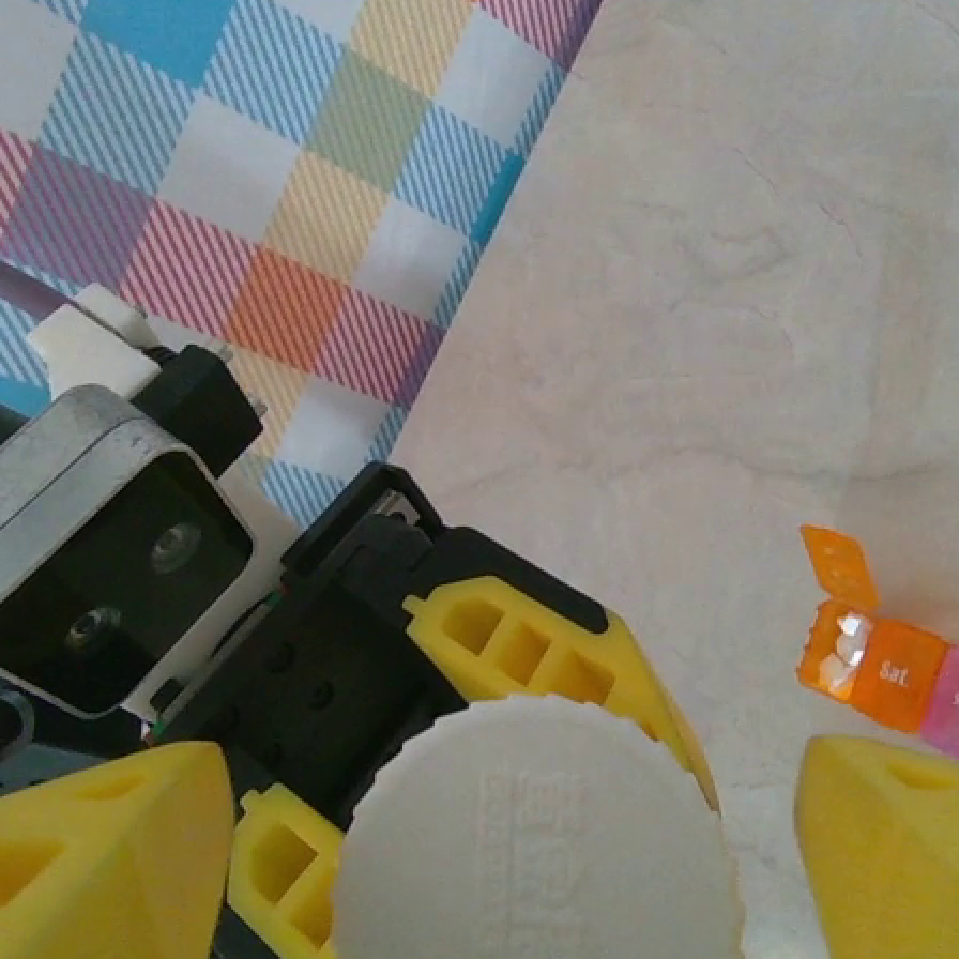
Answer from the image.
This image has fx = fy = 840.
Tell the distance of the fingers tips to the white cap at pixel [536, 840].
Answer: 10 millimeters
